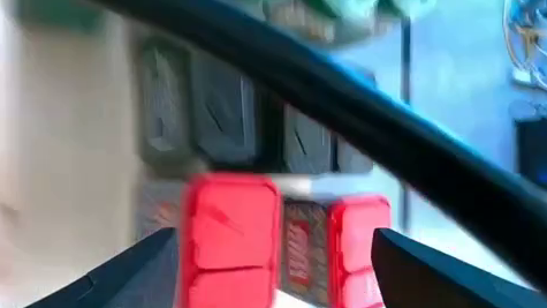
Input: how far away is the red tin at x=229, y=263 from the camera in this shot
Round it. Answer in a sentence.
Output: The distance between the lens and the red tin at x=229, y=263 is 16 cm.
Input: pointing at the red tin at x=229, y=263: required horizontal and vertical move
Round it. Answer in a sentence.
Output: The end effector points straight at the red tin at x=229, y=263 after shifting 2 cm to the left and 3 cm down.
